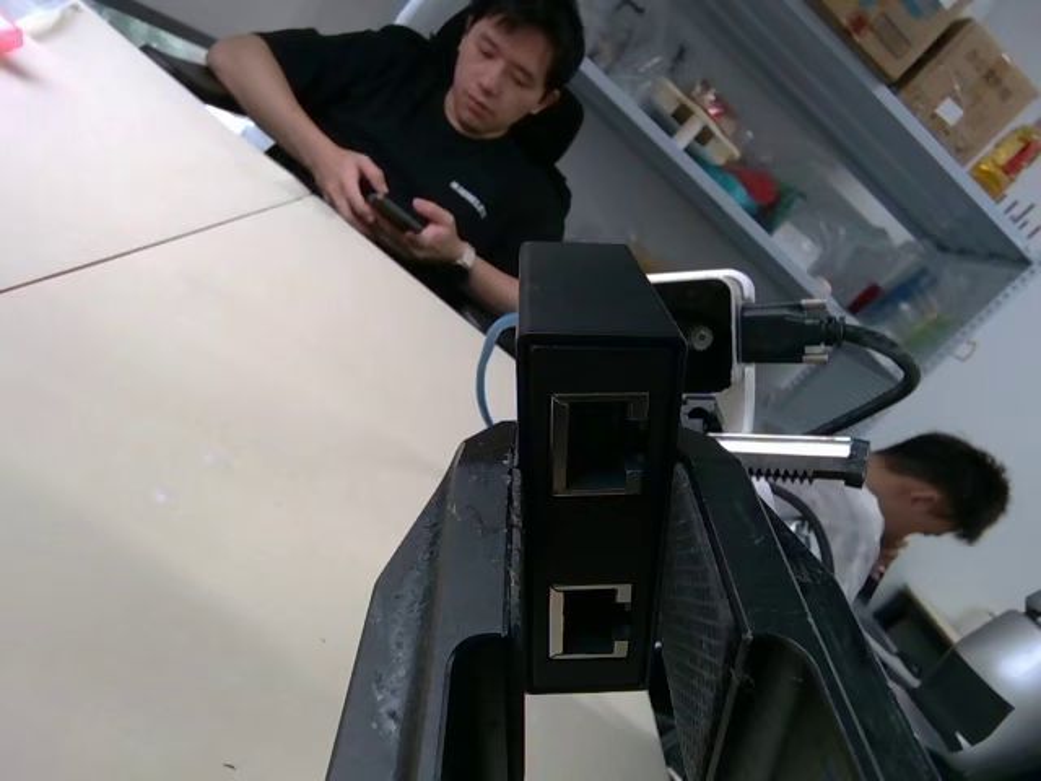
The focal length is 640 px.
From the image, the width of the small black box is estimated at 0.02 m.
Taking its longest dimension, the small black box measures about 0.07 m.
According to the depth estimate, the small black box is 0.08 m from the camera.
